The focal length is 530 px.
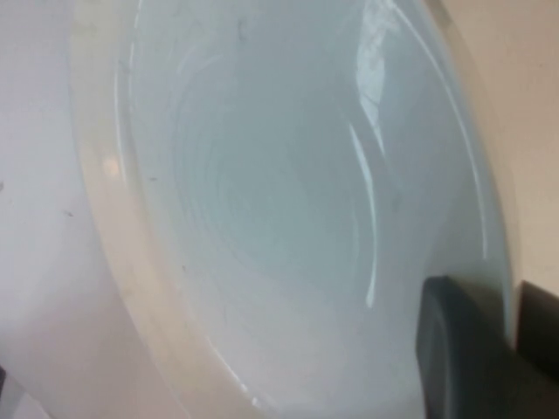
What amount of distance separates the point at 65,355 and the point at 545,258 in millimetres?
332

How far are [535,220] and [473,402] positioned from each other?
0.585 feet

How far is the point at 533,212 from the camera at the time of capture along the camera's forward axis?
22.3 cm

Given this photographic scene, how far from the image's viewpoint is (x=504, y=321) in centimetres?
11.0

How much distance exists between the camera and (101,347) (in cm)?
37.7

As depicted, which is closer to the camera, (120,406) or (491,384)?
(491,384)

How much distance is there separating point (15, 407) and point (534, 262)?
1.335 ft

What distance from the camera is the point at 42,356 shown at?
0.413 m

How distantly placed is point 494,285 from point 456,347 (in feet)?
0.148

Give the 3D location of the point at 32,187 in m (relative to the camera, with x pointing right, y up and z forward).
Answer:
(-0.181, 0.021, 0.402)

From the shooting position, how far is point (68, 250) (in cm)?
38.8

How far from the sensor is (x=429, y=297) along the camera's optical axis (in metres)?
0.106

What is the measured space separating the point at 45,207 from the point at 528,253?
32.8 cm

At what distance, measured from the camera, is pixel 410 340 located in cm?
15.1

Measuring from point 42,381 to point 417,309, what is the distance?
36.1 cm

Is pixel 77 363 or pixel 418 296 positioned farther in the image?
pixel 77 363

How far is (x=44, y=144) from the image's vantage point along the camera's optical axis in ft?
1.282

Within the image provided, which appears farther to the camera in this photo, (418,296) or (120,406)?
(120,406)

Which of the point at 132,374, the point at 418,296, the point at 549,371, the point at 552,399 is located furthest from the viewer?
the point at 132,374

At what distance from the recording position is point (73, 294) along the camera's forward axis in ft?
1.275

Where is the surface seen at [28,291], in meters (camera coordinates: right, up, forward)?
(-0.191, -0.059, 0.416)

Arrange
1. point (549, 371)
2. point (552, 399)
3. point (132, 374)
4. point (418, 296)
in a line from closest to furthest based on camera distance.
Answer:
point (552, 399) < point (549, 371) < point (418, 296) < point (132, 374)

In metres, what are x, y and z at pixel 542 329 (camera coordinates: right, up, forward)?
(0.050, -0.021, 0.098)
